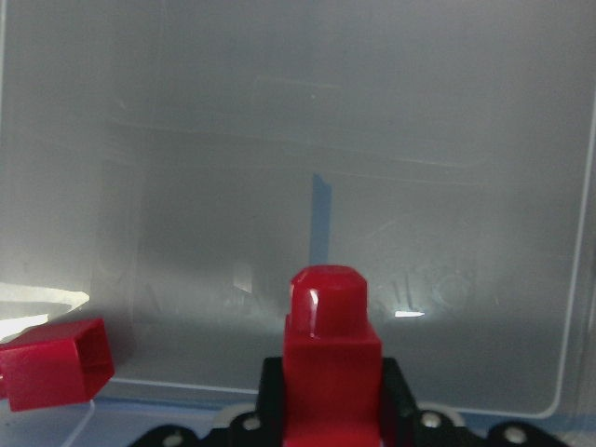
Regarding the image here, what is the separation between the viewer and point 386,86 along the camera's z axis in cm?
22.1

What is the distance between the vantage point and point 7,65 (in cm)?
21.8

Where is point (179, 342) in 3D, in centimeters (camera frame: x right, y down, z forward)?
(-6.5, 6.3, 22.9)

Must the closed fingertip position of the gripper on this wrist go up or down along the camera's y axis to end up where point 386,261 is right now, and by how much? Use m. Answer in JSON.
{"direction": "up", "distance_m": 0.038}

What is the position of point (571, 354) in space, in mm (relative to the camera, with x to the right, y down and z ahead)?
(146, 71, 233)

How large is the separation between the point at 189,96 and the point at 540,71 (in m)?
0.181

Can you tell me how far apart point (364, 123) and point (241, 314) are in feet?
0.390

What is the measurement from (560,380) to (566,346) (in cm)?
1.9

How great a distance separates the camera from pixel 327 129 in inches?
8.75

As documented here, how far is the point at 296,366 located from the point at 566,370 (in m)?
0.178

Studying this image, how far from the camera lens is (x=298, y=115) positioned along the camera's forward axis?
0.222m

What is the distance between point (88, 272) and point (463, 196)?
0.200 m

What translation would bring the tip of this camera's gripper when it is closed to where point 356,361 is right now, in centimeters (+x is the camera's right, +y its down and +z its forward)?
(0.5, -1.4, -2.3)

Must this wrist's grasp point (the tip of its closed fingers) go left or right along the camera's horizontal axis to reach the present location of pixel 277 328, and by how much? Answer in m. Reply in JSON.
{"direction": "left", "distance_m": 0.025}

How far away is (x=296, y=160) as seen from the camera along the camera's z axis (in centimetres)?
22.3

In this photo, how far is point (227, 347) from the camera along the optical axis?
22.9 centimetres

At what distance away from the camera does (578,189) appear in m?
0.227

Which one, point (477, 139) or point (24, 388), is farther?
point (477, 139)

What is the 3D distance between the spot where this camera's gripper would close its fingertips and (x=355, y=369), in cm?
2.6

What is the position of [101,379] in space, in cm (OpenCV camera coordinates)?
(-9.8, 7.7, 21.1)

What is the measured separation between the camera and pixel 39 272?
8.85 inches

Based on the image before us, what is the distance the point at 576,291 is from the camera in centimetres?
23.1

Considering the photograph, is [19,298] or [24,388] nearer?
[24,388]

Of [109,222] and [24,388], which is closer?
[24,388]

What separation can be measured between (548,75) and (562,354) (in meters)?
0.149
